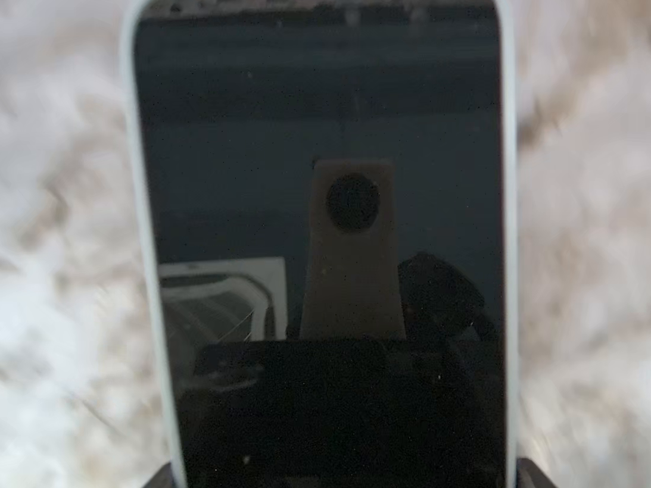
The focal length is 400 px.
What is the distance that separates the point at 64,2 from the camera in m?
0.101

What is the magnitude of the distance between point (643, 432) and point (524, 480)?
0.033 m

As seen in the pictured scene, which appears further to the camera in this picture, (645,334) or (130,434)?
(130,434)

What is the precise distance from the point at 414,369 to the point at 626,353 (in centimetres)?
4.9

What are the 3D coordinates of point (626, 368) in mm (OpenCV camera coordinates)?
(70, 27, 87)

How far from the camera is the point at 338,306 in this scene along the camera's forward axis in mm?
91

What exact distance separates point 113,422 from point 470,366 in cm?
9.5

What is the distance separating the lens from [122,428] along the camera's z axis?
111 mm

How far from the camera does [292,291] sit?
0.092 metres

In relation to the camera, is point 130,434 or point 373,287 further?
point 130,434

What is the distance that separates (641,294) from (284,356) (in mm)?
82

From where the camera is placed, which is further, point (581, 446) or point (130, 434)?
point (130, 434)

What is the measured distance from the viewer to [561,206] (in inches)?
3.39

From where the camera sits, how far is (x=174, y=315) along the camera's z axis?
3.81 inches

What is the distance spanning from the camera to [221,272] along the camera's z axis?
94 mm

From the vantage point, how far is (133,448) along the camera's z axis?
4.39 inches

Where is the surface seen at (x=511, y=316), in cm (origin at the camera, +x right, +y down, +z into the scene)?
(4.2, 1.6, 8.7)
